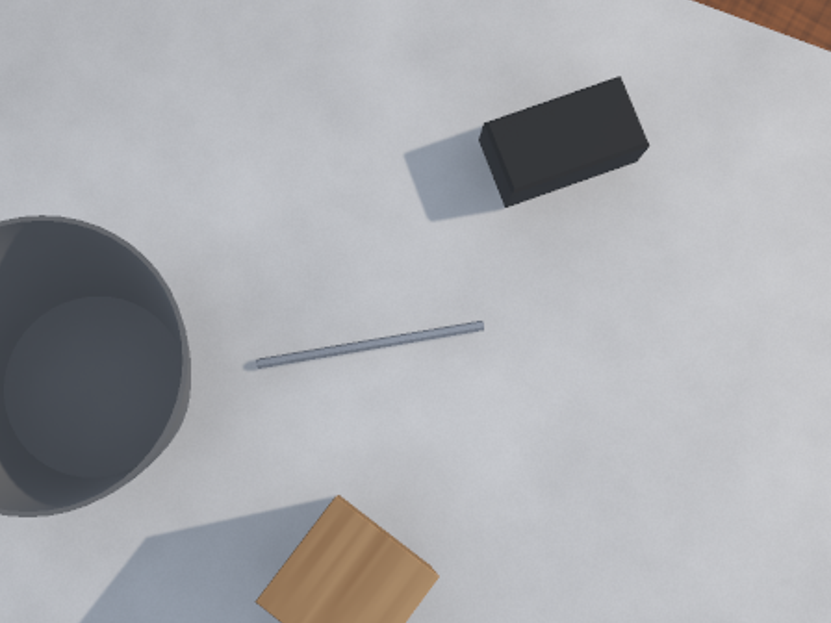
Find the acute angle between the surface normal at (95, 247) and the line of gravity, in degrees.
approx. 80 degrees

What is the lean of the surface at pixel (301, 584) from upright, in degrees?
approx. 90 degrees

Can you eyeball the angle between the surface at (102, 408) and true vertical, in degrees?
approx. 90 degrees

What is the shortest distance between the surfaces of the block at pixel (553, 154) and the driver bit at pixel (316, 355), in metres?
approx. 0.039m

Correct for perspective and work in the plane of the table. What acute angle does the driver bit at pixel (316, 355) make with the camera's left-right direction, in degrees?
approx. 10 degrees

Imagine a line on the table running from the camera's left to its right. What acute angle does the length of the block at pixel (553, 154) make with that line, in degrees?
approx. 20 degrees

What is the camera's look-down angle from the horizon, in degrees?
approx. 78 degrees

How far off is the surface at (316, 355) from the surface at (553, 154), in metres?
approx. 0.100m

